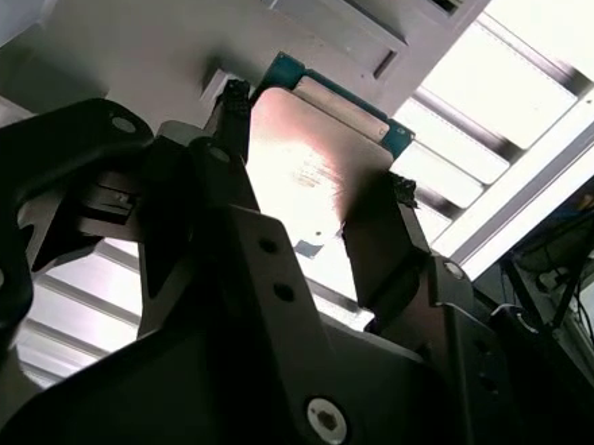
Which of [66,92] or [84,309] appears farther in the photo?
[84,309]

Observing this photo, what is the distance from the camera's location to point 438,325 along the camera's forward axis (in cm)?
10.0

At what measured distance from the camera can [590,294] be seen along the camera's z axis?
1.278m

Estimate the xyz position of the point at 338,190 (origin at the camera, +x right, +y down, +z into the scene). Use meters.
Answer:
(0.012, -0.009, 0.153)

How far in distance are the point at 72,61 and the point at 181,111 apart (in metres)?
0.049

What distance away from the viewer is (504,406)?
0.272ft

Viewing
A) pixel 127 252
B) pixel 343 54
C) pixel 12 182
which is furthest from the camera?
pixel 127 252

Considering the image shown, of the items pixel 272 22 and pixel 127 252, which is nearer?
pixel 272 22

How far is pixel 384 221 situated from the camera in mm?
143

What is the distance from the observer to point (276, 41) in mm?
211

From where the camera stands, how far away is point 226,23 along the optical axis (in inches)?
8.16

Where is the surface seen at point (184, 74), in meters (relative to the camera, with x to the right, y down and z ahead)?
(-0.047, -0.062, 0.219)

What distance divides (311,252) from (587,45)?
15.2cm

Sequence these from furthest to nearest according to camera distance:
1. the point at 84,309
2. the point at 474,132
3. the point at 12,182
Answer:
the point at 84,309 > the point at 474,132 > the point at 12,182

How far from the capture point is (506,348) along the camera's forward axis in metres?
0.108

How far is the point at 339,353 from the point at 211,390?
0.072ft

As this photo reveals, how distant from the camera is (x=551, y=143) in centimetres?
24.9

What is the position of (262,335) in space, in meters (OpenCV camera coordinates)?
(-0.005, 0.015, 0.070)

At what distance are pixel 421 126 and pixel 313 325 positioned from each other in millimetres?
184

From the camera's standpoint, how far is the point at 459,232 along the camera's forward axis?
0.279 m

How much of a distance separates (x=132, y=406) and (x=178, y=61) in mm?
179

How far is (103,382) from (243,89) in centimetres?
9.5

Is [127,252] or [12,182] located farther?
[127,252]
